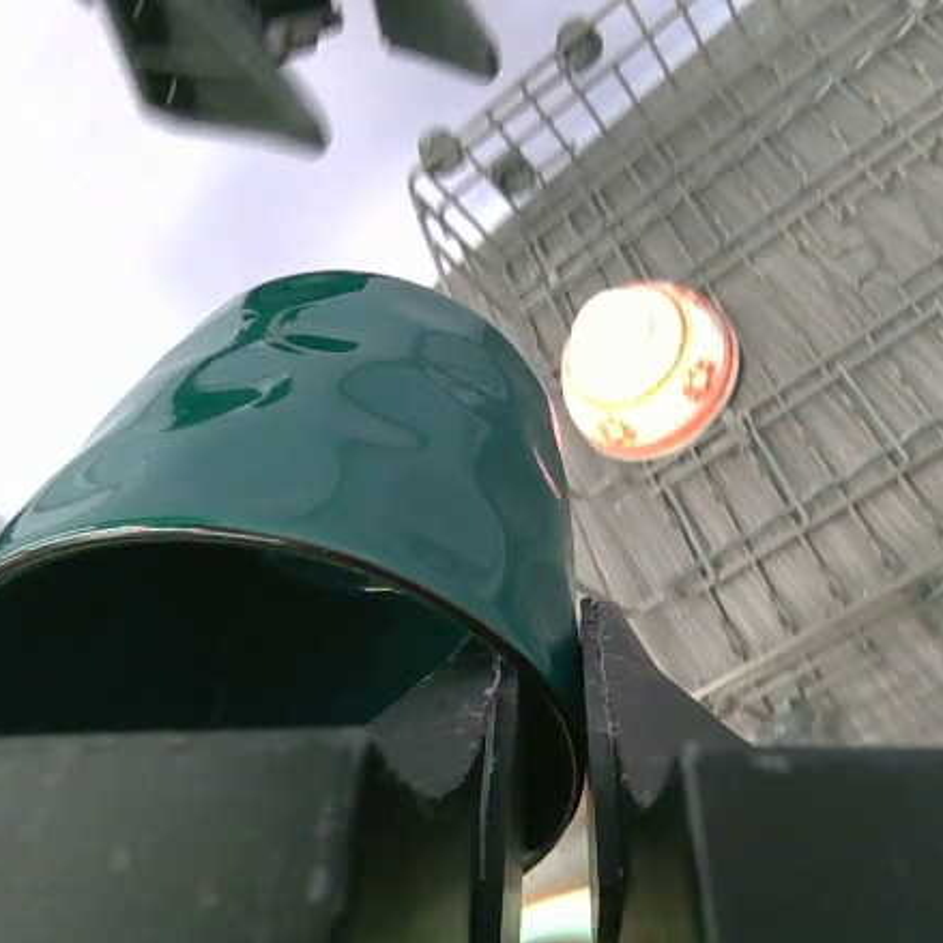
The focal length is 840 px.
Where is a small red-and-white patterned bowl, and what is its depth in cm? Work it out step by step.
Pixel: (649, 355)
Opposite edges: (561, 371), (737, 371)
Apparent size = 737 - 561 = 176 px
True size ≈ 10.3 cm
Depth = focal length × true size / apparent size = 840 × 10.3 / 176 = 49.2 cm
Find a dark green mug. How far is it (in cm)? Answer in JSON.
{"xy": [321, 499], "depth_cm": 9.9}
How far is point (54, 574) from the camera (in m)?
0.125
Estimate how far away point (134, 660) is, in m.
0.143
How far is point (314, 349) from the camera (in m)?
0.126
